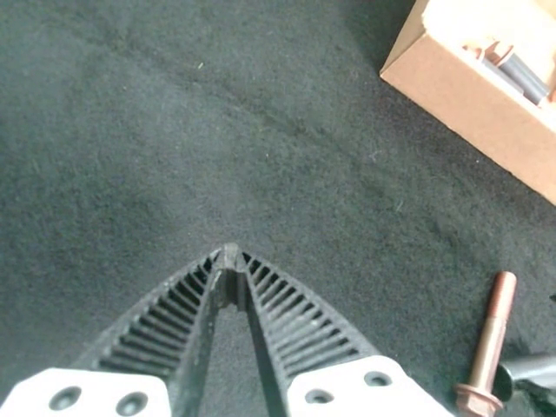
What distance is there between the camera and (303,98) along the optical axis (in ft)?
0.638

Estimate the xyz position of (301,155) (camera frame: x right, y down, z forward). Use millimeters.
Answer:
(15, -22, 187)

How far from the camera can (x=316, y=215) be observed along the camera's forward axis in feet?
0.593

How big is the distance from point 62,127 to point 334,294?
13.2 cm

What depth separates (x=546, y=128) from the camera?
192 mm

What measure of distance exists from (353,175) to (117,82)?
0.115 meters

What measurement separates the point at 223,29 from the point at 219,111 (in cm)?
4.6

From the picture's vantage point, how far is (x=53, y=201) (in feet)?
0.493

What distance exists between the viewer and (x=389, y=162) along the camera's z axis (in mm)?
201

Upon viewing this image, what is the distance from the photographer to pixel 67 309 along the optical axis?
0.463 feet

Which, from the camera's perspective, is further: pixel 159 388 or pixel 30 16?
pixel 30 16

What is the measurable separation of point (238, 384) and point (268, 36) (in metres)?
0.160

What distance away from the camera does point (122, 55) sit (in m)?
0.175

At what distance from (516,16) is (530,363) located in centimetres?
21.9

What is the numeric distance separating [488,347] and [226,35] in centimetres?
19.1

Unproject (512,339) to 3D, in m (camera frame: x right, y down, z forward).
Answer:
(0.118, 0.067, 0.192)

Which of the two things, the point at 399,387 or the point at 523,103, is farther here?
the point at 523,103

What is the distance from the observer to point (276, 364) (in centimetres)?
8.3

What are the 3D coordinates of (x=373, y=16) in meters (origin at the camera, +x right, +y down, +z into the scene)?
(0.059, -0.105, 0.225)

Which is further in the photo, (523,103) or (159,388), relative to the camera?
(523,103)

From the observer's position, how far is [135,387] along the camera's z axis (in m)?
0.071
